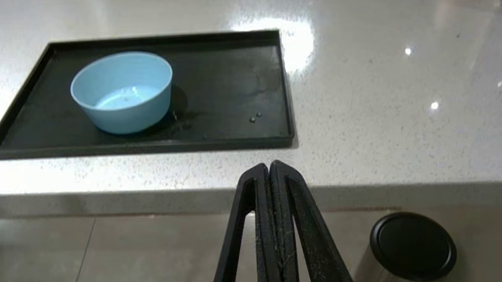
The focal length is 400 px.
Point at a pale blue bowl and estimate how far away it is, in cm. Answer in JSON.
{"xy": [121, 83], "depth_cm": 53.2}
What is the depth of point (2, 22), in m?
0.70
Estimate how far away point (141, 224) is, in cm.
145.2
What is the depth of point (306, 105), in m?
0.51
